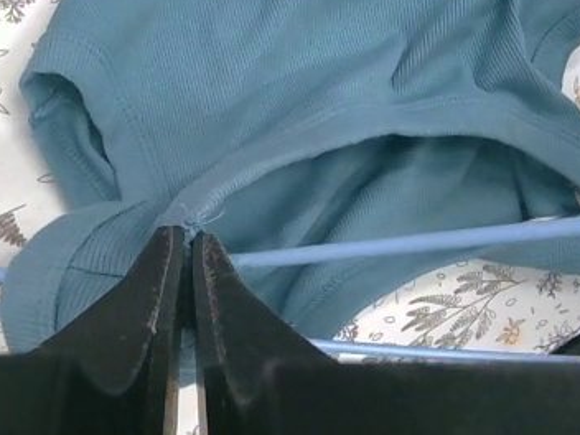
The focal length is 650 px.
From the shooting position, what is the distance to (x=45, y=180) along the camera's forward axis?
0.254 meters

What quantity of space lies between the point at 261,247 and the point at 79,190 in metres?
0.082

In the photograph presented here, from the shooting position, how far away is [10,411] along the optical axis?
0.119 feet

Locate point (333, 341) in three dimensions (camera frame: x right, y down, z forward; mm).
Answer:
(19, 57, 312)

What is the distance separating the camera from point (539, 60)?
1.047 feet

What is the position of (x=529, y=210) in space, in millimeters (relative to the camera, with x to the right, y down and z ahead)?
(118, -5, 344)

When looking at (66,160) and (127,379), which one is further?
(66,160)

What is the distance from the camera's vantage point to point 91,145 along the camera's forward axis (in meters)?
0.250

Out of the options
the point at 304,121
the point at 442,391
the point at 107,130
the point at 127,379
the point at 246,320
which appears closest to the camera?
the point at 442,391

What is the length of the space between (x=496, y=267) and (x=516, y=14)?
0.412ft

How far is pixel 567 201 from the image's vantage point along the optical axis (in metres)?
0.346

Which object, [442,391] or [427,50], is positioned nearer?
[442,391]

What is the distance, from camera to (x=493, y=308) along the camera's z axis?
348mm

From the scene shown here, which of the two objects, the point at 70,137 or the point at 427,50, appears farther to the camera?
the point at 427,50

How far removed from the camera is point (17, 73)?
9.66 inches

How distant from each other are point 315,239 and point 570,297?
0.509ft

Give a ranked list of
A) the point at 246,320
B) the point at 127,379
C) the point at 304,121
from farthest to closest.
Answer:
the point at 304,121 > the point at 246,320 > the point at 127,379

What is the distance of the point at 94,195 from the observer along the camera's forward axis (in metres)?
0.255

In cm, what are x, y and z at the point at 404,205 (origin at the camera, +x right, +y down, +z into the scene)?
(5.2, -0.6, 31.4)

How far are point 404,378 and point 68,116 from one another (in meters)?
0.233

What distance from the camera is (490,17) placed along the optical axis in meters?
0.297

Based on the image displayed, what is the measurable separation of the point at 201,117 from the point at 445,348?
6.76 inches

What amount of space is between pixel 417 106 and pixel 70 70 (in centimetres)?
15.3
